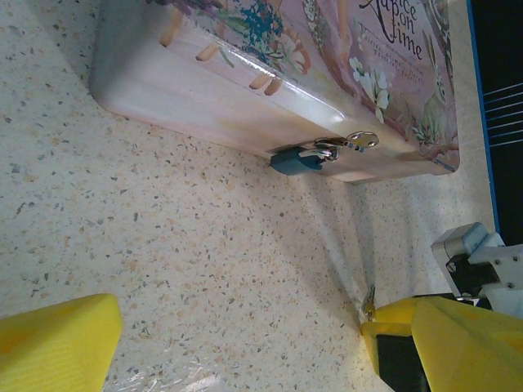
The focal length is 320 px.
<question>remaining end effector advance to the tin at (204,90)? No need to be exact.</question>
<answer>7 centimeters.</answer>
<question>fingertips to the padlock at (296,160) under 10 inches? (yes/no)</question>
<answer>Yes.</answer>
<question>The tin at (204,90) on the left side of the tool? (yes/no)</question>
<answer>Yes.</answer>
